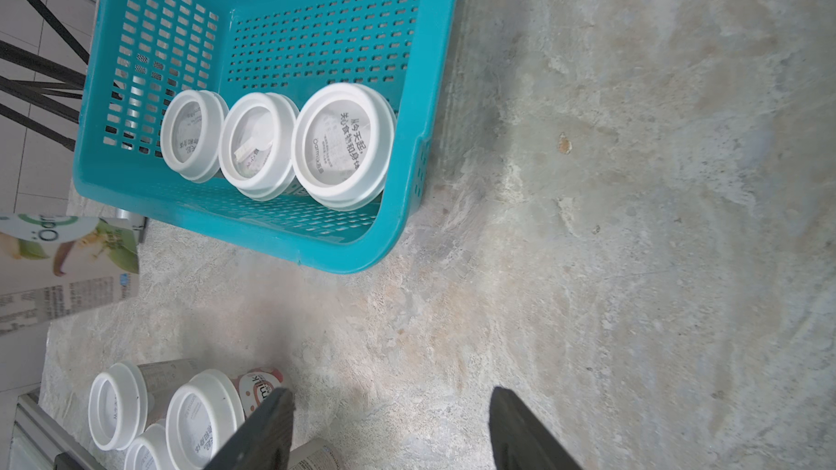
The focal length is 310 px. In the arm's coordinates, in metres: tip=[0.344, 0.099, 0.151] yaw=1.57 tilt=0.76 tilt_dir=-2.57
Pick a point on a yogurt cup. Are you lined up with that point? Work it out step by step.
Yogurt cup: at (132, 391)
Spot straight below the gripper: (483, 329)
Error right in the image ≈ -0.303 m
Error up in the image ≈ -0.066 m
Image right, in the arm's axes = (cos(yaw), sin(yaw)) = (cos(1.57), sin(1.57)) = (0.001, 1.000)
Image up, in the arm's axes = (-sin(yaw), cos(yaw)) = (-1.000, 0.001)
Move = error right × image right + error up × image up = -0.303 × (0.001, 1.000) + (-0.066) × (-1.000, 0.001) = (0.066, -0.303) m
New position = tip + move = (0.344, 0.099) + (0.066, -0.303) = (0.410, -0.204) m
Distance to move = √(0.066² + (-0.303)²) = 0.310 m
Lined up (within 0.02 m)? 0.310 ≥ 0.02, so no
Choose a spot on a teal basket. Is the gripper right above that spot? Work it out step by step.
Teal basket: at (233, 14)
Spot straight below the gripper: (483, 329)
Error right in the image ≈ -0.272 m
Error up in the image ≈ 0.317 m
Image right, in the arm's axes = (cos(yaw), sin(yaw)) = (cos(1.57), sin(1.57)) = (0.001, 1.000)
Image up, in the arm's axes = (-sin(yaw), cos(yaw)) = (-1.000, 0.001)
Move = error right × image right + error up × image up = -0.272 × (0.001, 1.000) + 0.317 × (-1.000, 0.001) = (-0.317, -0.272) m
New position = tip + move = (0.344, 0.099) + (-0.317, -0.272) = (0.027, -0.173) m
Distance to move = √((-0.317)² + (-0.272)²) = 0.418 m
Lined up (within 0.02 m)? 0.418 ≥ 0.02, so no
